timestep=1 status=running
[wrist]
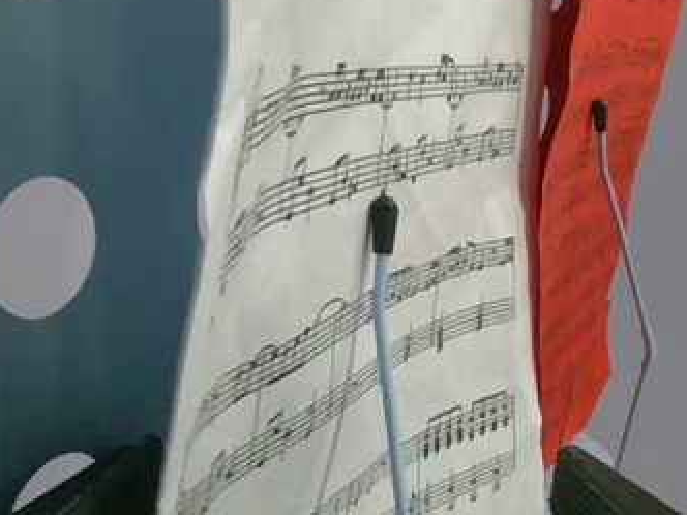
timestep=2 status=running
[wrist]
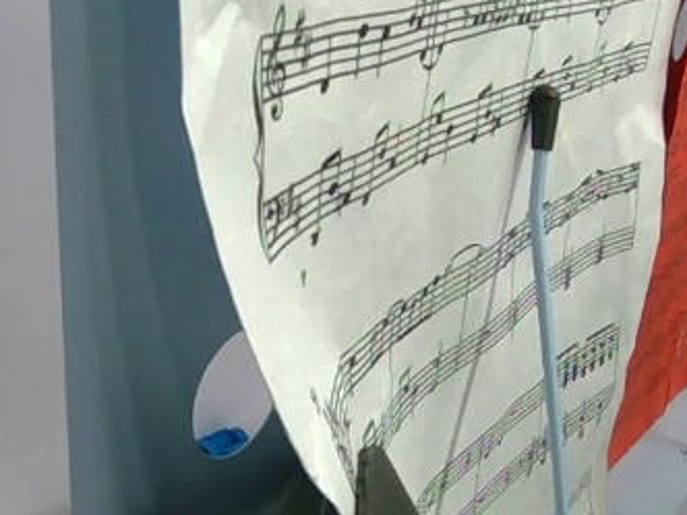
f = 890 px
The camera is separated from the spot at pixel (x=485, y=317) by 18.7 cm.
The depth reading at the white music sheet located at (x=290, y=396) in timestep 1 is 17.3 cm.
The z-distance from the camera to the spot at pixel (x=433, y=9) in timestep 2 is 14.2 cm.
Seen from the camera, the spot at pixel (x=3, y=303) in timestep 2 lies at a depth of 68.3 cm.
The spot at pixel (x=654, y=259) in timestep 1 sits 84.8 cm from the camera.
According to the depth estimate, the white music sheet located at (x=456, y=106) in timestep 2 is 15.6 cm from the camera.
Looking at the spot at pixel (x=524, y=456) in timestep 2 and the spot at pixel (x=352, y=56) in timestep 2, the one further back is the spot at pixel (x=524, y=456) in timestep 2.
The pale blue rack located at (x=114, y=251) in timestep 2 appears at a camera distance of 11.2 cm.
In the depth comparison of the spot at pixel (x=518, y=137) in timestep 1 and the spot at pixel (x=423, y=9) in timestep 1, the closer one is the spot at pixel (x=423, y=9) in timestep 1.
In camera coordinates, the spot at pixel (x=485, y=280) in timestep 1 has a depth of 26.3 cm.
